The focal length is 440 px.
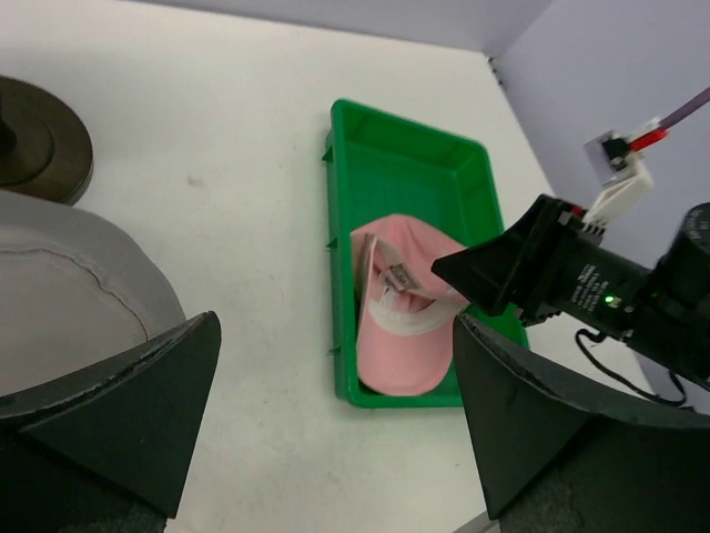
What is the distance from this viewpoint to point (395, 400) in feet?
1.373

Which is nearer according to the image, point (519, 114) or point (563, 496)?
point (563, 496)

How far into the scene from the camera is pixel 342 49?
0.672m

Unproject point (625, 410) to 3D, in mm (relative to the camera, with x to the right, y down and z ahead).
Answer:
(44, 23, 70)

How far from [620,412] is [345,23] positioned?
29.22 inches

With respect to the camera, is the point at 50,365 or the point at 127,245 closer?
the point at 50,365

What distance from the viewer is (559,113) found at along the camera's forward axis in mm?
810

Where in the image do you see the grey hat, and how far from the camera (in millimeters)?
(67, 301), 174 millimeters

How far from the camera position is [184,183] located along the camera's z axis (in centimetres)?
47.1

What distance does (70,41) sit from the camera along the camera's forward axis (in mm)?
471

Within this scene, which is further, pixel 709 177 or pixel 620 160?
pixel 709 177

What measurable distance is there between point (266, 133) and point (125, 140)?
162 mm

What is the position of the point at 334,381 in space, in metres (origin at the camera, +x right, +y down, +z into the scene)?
(-0.019, 0.116, 0.462)

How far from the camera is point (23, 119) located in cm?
39.3

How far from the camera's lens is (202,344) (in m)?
0.132

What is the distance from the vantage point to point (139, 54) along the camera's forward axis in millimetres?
504

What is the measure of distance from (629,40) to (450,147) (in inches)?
14.46
